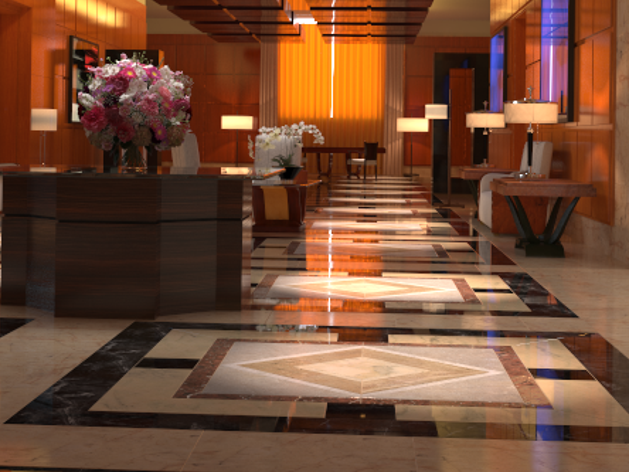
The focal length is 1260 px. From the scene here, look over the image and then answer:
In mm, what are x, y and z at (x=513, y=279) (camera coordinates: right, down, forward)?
(1339, 289, 8563)

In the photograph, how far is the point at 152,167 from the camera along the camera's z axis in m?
7.35

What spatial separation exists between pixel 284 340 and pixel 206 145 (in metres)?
28.5

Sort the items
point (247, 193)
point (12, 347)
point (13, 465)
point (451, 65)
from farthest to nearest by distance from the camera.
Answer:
1. point (451, 65)
2. point (247, 193)
3. point (12, 347)
4. point (13, 465)

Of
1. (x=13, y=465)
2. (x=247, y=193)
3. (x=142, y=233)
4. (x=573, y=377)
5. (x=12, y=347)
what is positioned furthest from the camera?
(x=247, y=193)

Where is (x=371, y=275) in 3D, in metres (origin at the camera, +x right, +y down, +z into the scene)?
(0.39, 0.27, 8.67)

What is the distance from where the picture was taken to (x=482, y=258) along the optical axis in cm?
1006

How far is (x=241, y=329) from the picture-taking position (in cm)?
615

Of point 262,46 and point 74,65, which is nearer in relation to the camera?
point 74,65

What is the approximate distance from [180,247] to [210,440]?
277 centimetres

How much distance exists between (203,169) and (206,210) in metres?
0.57

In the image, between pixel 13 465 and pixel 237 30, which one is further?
pixel 237 30

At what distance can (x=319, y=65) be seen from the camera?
3369 cm

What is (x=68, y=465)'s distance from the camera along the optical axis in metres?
3.59

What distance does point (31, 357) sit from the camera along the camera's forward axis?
17.3 feet

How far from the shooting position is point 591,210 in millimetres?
11141

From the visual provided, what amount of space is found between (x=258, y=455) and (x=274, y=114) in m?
30.3

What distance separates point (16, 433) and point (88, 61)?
1827cm

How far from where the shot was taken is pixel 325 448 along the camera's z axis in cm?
384

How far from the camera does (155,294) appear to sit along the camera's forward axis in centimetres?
639

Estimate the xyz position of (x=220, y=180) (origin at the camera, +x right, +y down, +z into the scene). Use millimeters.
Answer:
(-507, -298, 6732)

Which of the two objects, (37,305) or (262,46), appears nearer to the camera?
(37,305)

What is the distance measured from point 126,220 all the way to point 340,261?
11.4 ft
